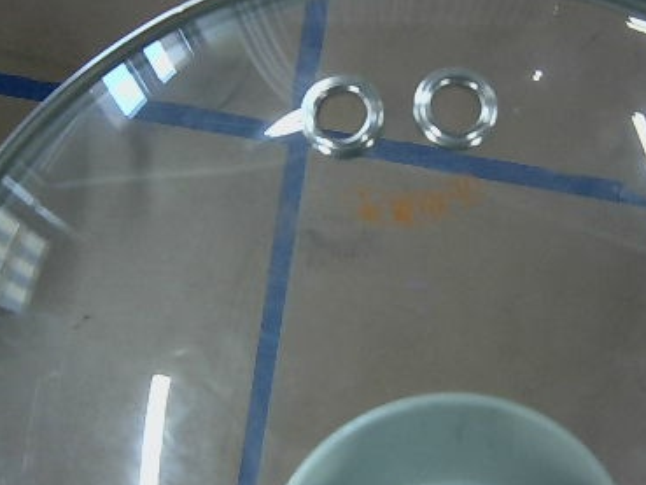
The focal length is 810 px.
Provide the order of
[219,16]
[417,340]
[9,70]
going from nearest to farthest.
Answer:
[219,16] → [417,340] → [9,70]

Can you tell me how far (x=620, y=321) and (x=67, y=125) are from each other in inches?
10.00

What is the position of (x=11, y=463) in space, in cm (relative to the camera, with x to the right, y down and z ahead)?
(-7.1, 5.1, 19.3)

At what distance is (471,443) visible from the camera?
0.147 meters

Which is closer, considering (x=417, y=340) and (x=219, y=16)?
(x=219, y=16)

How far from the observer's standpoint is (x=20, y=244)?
17.9cm

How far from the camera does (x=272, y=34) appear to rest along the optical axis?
177 millimetres

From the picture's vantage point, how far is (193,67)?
0.177 metres

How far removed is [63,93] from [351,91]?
7.0 centimetres

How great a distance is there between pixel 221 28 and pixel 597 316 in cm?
23.1

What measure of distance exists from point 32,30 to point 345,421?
0.223 metres

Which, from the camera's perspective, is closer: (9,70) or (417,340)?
(417,340)

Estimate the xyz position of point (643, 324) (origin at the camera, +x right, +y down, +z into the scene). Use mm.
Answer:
(139, 36, 340)

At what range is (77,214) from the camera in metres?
0.185

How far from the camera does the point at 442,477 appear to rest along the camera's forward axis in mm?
146

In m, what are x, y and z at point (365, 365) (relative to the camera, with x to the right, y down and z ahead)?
(0.018, 0.052, 0.342)

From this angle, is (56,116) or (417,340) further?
(417,340)

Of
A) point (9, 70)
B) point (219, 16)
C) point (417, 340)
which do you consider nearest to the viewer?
point (219, 16)

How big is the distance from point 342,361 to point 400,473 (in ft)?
0.639

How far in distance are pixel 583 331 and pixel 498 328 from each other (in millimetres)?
39

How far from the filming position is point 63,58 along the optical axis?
378 mm

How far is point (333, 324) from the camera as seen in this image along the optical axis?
33.5 cm

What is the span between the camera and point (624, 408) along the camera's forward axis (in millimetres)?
348
